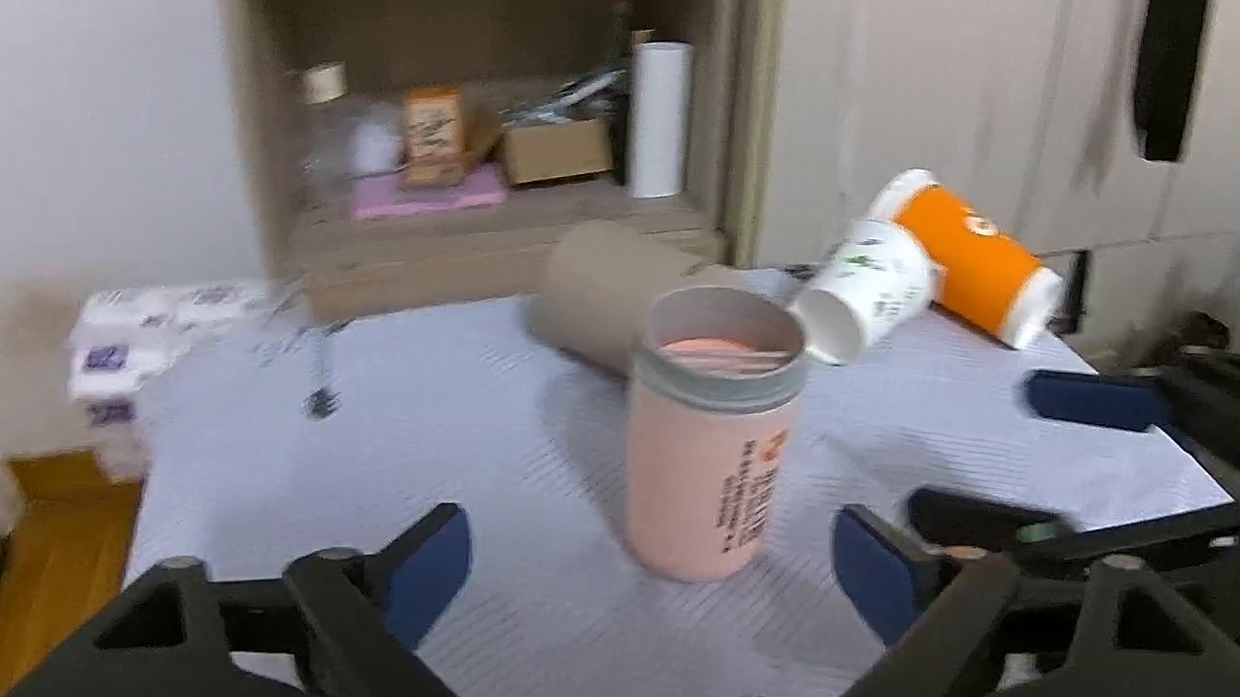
(1) Which side edge, left or right, would the orange cup at <998, 284> leave the frame through if it took the longest horizontal path out?
Solution: Left
(2) If the gripper were directly over the orange cup at <998, 284> but should be over the pink cup at <708, 424>, which way should it shift to correct the error, left or right?
Solution: Left
(3) Switching sharp focus from the pink cup at <708, 424> to the beige tube at <605, 275>, should the focus distance move farther or nearer?
Solution: Farther
(4) If objects in the photo were listed from top to bottom, which of the pink cup at <708, 424> or the beige tube at <605, 275> would come earlier?
Solution: The beige tube
